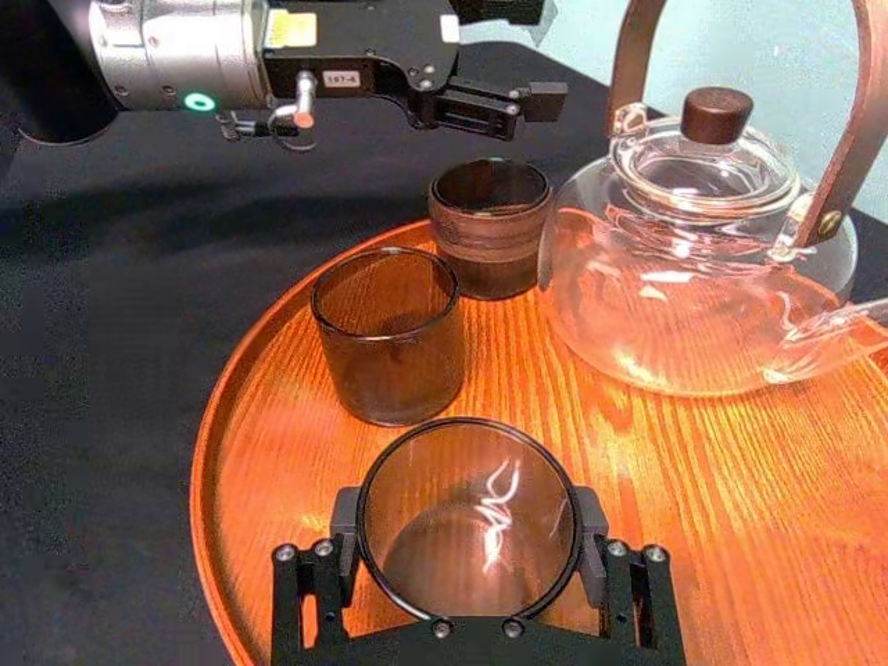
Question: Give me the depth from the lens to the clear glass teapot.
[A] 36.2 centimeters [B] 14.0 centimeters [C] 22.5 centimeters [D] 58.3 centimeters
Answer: C

